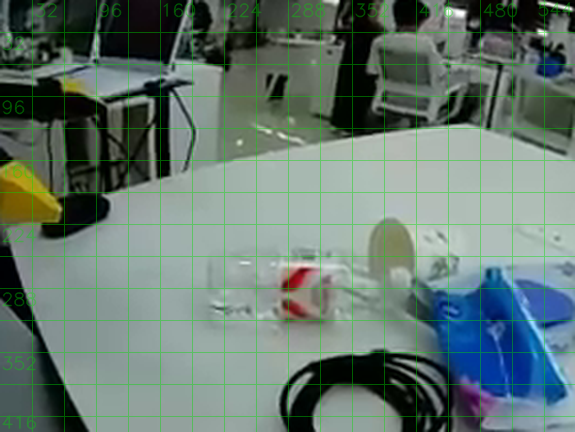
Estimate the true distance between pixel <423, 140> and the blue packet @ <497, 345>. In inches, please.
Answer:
30.8
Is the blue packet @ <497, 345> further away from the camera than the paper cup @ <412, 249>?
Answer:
No
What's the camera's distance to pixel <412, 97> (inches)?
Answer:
118.5
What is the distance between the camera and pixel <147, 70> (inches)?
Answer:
31.8
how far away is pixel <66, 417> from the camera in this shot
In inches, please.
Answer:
11.9
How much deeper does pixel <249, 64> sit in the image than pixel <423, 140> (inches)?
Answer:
188.7
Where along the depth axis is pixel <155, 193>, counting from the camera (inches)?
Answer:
26.4
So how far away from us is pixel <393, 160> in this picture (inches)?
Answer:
34.0
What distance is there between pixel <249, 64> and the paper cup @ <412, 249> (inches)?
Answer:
228.7
